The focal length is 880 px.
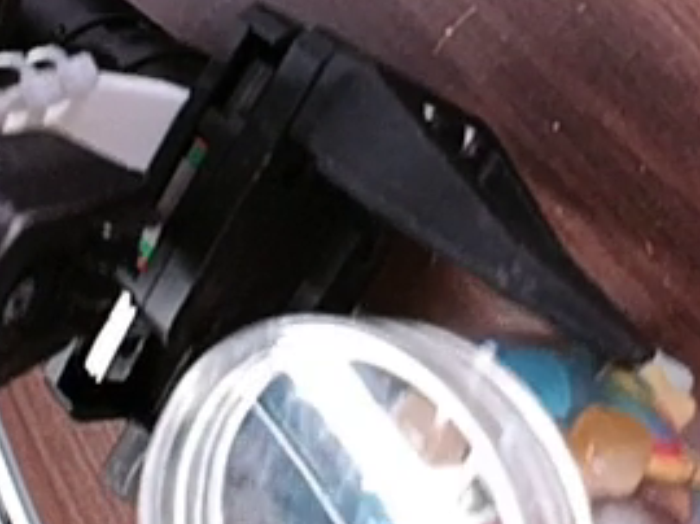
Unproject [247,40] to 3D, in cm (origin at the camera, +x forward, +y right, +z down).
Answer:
(17.3, -2.1, -4.4)

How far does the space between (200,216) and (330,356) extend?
0.06 meters

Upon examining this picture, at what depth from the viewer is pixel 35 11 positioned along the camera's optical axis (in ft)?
0.71

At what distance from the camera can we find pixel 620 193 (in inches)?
8.46

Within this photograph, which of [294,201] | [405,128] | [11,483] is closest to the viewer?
[405,128]

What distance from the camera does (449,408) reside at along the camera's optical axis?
0.11 meters

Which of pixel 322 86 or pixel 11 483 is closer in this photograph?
pixel 322 86

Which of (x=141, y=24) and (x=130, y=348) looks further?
(x=141, y=24)

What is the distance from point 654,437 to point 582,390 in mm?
16

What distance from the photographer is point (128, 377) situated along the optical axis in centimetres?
19.2

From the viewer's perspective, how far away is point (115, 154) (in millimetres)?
169

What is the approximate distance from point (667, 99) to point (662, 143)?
0.038ft

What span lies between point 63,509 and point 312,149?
220mm

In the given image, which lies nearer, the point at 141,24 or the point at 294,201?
the point at 294,201

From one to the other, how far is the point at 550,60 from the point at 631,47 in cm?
2.3

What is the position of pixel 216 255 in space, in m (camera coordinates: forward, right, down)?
(0.172, -0.026, -0.001)

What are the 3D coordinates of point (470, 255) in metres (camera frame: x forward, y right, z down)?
(0.155, 0.021, -0.001)

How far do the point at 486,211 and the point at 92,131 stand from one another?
0.07 metres

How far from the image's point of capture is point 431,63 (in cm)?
25.1

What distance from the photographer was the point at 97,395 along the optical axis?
0.19 metres

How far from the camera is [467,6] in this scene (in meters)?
0.25

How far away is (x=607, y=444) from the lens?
0.14 metres

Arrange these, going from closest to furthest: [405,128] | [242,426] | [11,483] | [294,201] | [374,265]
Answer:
[242,426], [405,128], [294,201], [374,265], [11,483]
